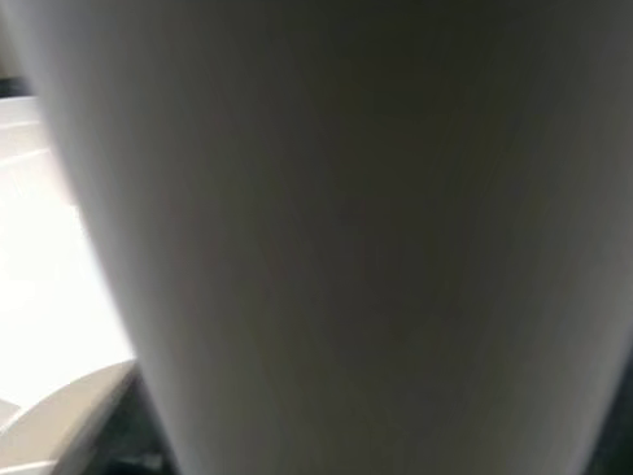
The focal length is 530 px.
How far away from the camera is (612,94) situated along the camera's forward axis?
0.048 meters

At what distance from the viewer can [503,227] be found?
4.9 cm

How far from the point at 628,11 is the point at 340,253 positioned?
0.107 ft

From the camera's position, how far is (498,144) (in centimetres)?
4.6

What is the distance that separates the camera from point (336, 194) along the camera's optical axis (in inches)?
1.90

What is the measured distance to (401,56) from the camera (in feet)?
0.138

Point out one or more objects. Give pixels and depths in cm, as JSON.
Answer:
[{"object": "leg", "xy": [353, 234], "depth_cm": 5.0}]

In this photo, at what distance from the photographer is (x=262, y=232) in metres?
0.052

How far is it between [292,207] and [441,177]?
0.046 ft

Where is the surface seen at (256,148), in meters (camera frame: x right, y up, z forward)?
(-0.005, 0.008, 0.048)

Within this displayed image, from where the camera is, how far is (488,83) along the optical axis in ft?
0.143

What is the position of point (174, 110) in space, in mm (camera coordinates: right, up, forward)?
(-12, 11, 47)

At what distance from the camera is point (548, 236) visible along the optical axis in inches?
2.02

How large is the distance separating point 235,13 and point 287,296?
0.027m
